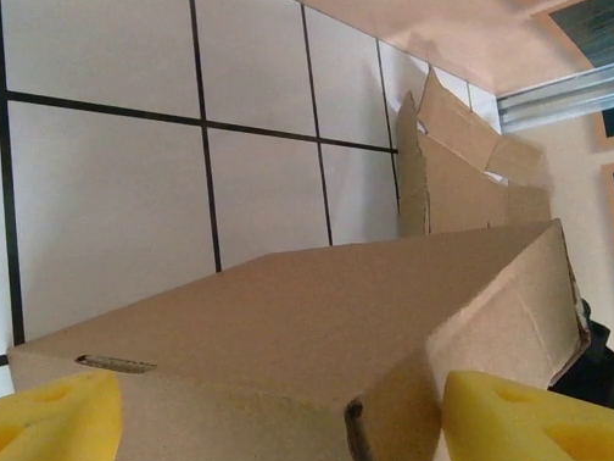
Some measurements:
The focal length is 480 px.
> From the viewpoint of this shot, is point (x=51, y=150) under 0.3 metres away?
yes
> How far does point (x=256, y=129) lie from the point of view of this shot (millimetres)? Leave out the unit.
285
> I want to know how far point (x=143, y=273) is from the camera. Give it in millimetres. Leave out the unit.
216
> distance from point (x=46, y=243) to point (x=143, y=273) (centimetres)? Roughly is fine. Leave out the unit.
5
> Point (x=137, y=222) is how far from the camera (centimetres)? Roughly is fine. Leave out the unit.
22
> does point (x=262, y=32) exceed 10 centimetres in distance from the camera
yes
